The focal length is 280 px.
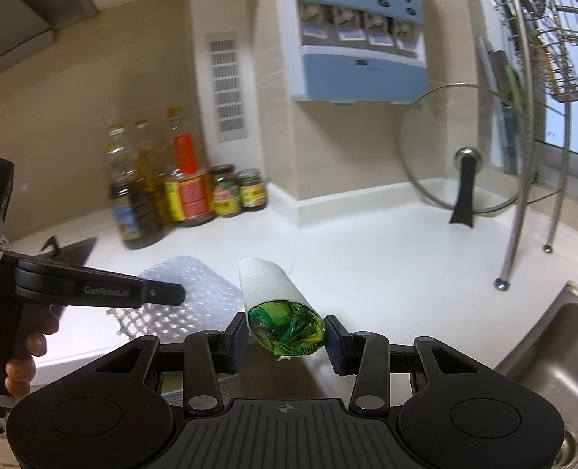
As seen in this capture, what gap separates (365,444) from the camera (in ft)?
0.135

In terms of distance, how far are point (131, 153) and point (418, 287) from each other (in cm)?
60.6

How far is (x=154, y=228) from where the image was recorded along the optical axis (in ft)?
1.947

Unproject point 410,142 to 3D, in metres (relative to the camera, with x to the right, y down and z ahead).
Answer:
(0.299, -0.231, 0.631)

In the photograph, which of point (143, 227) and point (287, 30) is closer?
point (287, 30)

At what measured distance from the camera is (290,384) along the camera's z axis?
0.260 meters

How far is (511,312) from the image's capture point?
0.295m

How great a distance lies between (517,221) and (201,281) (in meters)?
0.408

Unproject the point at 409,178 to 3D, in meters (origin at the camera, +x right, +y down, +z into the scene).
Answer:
(0.295, -0.140, 0.642)

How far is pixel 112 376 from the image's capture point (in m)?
0.057

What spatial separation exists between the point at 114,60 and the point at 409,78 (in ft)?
2.560

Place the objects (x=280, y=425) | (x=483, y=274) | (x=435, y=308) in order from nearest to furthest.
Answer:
(x=280, y=425) → (x=435, y=308) → (x=483, y=274)

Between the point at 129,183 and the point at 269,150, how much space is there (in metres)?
0.338

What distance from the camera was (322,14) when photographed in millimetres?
390

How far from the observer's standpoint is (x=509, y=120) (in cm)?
49.6

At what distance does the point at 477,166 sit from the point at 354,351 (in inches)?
21.81

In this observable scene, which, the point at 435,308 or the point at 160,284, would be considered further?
the point at 435,308

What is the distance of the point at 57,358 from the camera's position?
274 mm

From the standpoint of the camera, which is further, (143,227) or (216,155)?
(216,155)

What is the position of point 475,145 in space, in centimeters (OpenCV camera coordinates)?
(48.7, -24.0, 59.8)

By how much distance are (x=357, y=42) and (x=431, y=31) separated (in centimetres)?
30.9

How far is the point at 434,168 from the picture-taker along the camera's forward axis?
69.2cm

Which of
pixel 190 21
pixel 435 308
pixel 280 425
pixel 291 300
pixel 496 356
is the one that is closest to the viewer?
pixel 280 425
